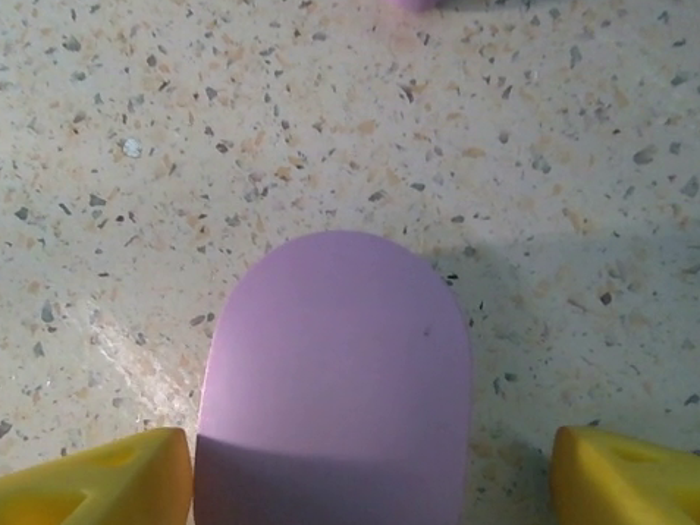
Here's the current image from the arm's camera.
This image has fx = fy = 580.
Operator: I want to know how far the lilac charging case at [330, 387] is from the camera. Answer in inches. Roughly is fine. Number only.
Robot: 3
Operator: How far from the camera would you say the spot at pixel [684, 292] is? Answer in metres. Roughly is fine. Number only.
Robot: 0.10
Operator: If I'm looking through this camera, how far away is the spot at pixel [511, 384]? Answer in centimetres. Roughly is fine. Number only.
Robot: 10
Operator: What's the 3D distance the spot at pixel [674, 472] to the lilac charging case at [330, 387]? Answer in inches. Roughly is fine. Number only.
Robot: 2
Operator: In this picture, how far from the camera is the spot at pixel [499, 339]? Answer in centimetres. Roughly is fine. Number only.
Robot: 10
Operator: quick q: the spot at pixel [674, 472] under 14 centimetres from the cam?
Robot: Yes
